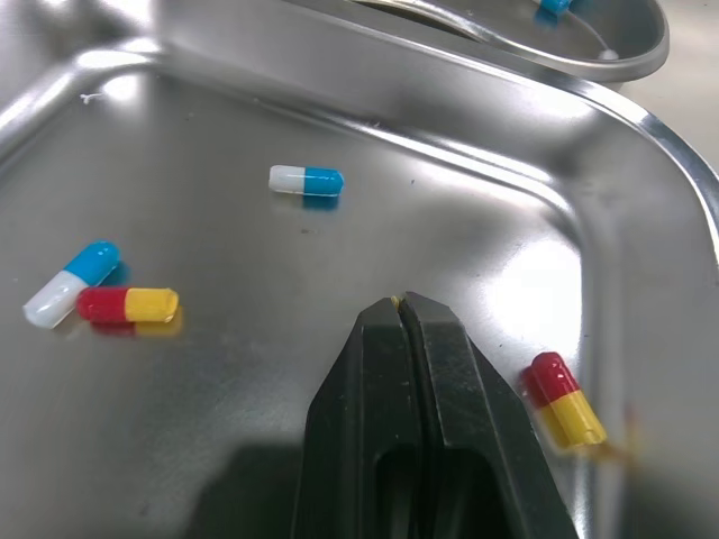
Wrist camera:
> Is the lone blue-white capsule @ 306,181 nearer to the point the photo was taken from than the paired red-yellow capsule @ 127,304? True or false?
False.
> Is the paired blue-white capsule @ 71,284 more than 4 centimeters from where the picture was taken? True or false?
True.
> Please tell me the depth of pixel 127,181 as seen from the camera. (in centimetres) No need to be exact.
11 centimeters.
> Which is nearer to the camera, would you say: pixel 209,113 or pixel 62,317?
Pixel 62,317.
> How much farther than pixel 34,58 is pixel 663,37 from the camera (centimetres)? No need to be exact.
4 centimeters.
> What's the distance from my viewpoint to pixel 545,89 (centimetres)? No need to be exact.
13 centimeters.
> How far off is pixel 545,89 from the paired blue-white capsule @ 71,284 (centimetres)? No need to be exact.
13 centimeters.
